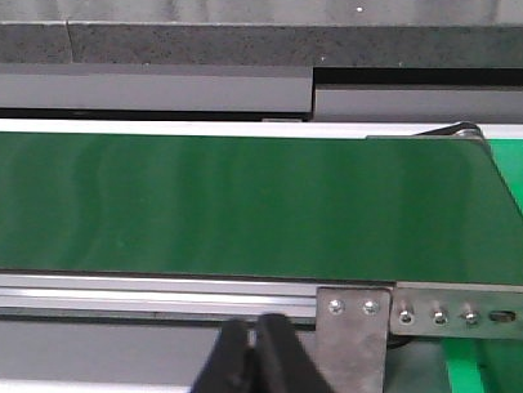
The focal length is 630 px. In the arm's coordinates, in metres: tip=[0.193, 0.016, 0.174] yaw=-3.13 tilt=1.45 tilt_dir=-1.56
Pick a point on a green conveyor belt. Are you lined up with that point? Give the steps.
Green conveyor belt: pixel (165, 201)
Going straight down, the gripper lands: below the picture
Offset right in the picture ≈ -0.055 m
Offset up in the picture ≈ 0.225 m
Picture right, in the arm's axes = (cos(yaw), sin(yaw)) = (cos(-3.13), sin(-3.13)) = (-1.000, -0.012)
Picture up, in the arm's axes = (-sin(yaw), cos(yaw)) = (0.012, -1.000)
Move = offset right * picture right + offset up * picture up = -0.055 * (-1.000, -0.012) + 0.225 * (0.012, -1.000) = (0.058, -0.224) m
Target = tip + move = (0.193, 0.016) + (0.058, -0.224) = (0.251, -0.208) m
Length of the move = sqrt(0.058^2 + (-0.224)^2) = 0.231 m
Lined up (within 0.02 m)? 0.231 >= 0.02, so no
